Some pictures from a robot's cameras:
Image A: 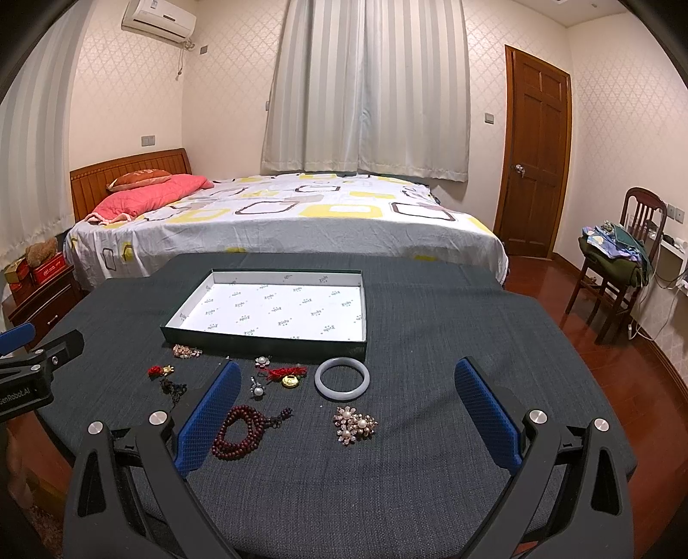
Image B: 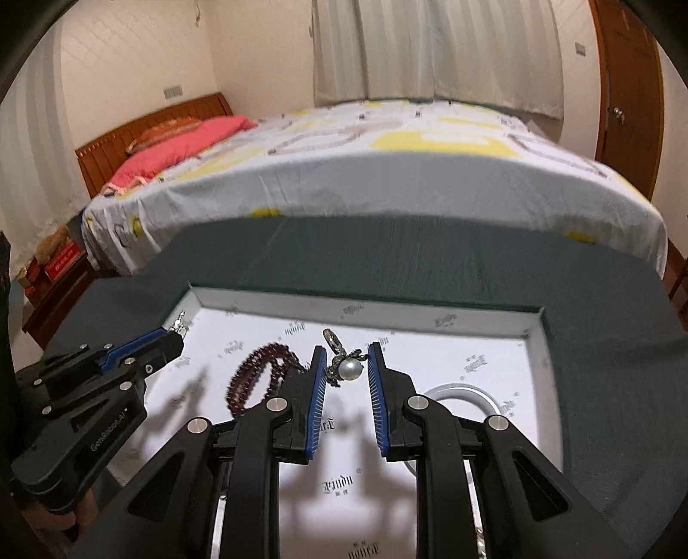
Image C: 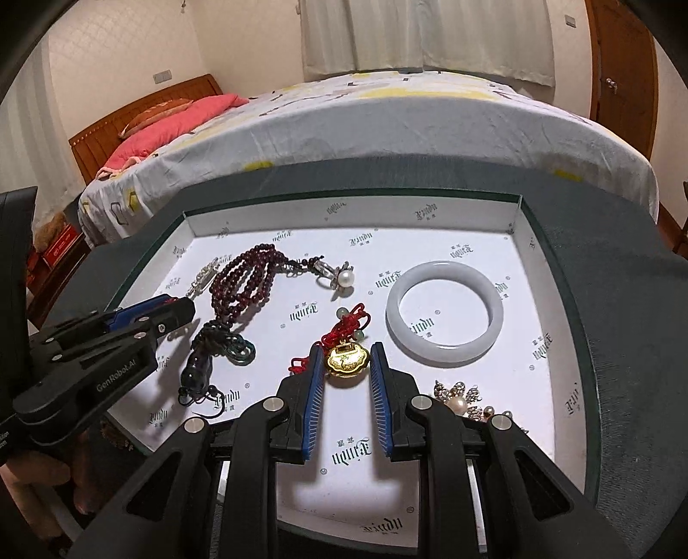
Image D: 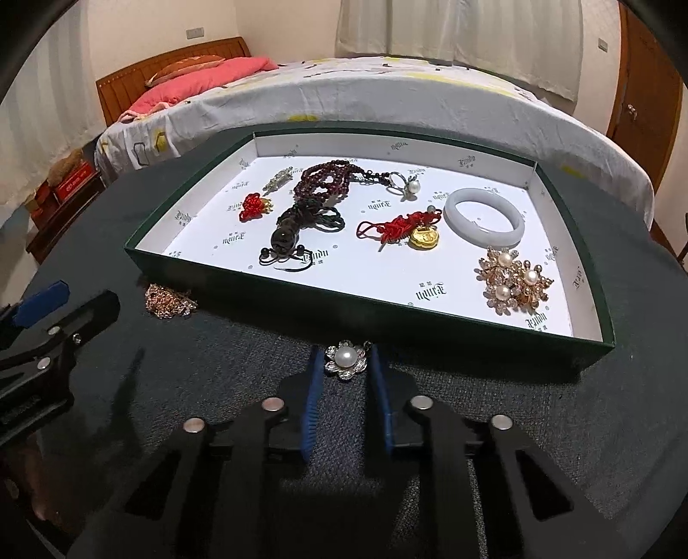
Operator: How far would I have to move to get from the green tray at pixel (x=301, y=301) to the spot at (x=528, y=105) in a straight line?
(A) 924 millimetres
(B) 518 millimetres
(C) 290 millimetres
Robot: (B) 518 millimetres
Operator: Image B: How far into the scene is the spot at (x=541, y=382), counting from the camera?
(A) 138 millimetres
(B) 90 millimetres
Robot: (A) 138 millimetres
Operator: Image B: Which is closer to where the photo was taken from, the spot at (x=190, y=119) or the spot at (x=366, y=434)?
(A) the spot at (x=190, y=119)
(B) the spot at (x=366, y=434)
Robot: (B) the spot at (x=366, y=434)
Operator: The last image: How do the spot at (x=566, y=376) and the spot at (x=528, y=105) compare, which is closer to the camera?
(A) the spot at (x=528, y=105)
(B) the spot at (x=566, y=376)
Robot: (B) the spot at (x=566, y=376)
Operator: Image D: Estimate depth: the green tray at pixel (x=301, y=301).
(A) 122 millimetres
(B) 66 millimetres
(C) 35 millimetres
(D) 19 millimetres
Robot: (A) 122 millimetres
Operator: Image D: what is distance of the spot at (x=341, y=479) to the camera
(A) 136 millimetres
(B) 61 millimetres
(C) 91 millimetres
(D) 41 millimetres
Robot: (C) 91 millimetres
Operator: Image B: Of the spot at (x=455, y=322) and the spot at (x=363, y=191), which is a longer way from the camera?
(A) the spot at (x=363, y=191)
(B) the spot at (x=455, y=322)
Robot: (A) the spot at (x=363, y=191)
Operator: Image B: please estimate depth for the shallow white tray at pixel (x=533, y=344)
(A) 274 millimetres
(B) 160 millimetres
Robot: (B) 160 millimetres
